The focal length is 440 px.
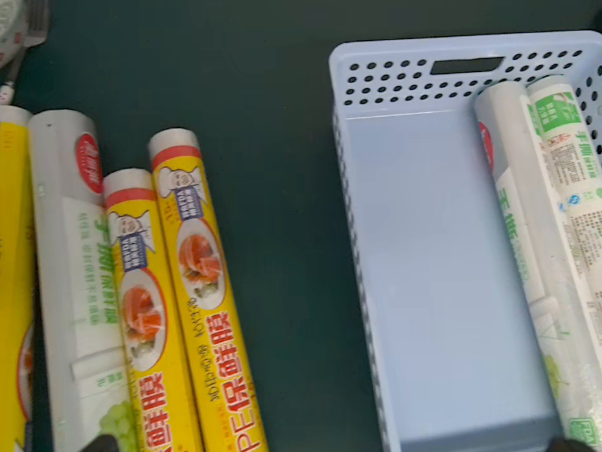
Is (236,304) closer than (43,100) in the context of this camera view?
Yes

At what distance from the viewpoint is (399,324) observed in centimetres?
35.2

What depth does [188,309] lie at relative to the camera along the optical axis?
325 millimetres

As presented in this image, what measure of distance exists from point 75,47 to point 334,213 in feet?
0.96

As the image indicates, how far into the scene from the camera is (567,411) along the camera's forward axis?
0.30m

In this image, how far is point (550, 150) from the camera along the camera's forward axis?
360 millimetres

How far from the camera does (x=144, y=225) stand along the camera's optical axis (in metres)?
0.34

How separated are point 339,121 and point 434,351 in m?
0.19

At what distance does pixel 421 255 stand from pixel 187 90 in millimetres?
260

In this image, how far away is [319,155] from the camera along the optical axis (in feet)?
1.31

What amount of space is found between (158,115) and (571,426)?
16.33 inches

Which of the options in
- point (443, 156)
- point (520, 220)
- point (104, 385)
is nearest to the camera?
point (104, 385)

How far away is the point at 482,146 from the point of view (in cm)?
40.3

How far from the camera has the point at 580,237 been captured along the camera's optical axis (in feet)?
1.10

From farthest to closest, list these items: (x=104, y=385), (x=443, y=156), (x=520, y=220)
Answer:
(x=443, y=156) > (x=520, y=220) > (x=104, y=385)

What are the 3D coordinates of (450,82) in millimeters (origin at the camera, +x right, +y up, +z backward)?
(138, 123, -386)

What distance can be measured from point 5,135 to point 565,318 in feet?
1.50

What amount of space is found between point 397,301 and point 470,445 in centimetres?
11.5

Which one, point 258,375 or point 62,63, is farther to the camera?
point 62,63

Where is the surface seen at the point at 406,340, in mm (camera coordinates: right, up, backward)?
(87, -87, -348)

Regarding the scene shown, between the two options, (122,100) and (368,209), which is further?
(122,100)

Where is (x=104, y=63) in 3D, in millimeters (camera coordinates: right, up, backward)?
(-185, 145, -431)

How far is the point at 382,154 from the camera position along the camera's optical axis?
1.311 feet
